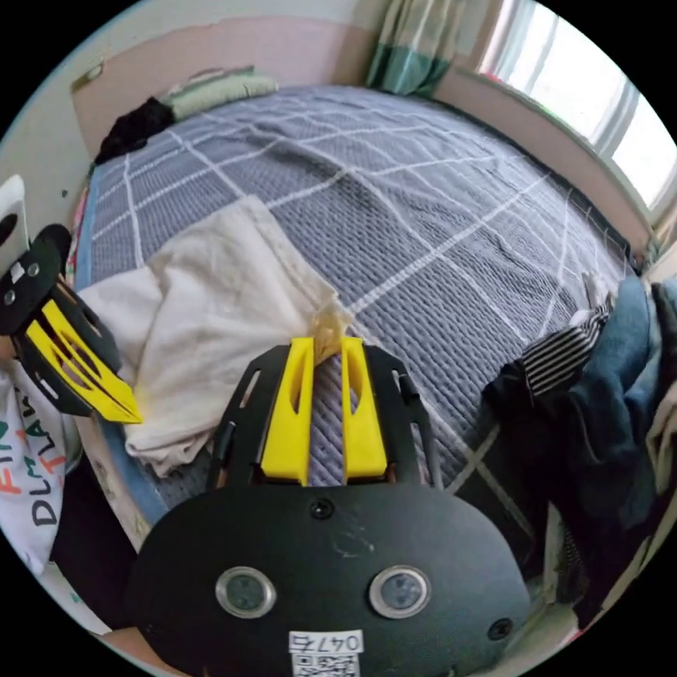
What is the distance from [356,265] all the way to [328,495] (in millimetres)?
194

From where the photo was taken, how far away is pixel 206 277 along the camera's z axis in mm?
166

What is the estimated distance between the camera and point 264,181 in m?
0.240

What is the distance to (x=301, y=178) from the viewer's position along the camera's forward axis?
24.9cm

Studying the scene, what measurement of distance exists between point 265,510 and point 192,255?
209 millimetres

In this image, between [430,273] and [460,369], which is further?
[430,273]

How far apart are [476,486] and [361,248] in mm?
249

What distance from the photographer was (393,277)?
203 mm

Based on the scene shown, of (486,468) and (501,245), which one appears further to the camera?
(501,245)

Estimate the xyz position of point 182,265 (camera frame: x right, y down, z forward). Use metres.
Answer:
(-0.145, -0.067, 0.164)

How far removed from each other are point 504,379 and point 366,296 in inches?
5.87

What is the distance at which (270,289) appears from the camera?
0.171 meters

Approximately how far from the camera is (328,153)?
29.2 centimetres

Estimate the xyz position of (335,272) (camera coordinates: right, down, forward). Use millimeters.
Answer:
(-3, -62, 197)

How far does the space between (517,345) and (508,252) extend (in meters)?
0.160

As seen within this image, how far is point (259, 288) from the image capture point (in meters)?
0.169

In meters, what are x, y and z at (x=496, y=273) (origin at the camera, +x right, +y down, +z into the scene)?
(0.203, -0.083, 0.228)

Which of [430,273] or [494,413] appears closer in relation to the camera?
[494,413]

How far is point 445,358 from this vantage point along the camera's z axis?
0.574 feet

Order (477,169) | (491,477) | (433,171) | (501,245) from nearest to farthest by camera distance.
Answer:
(491,477) → (501,245) → (433,171) → (477,169)

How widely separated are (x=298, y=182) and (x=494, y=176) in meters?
0.542

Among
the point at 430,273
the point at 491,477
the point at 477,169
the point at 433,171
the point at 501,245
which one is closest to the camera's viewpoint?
the point at 491,477

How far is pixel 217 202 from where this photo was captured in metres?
0.216
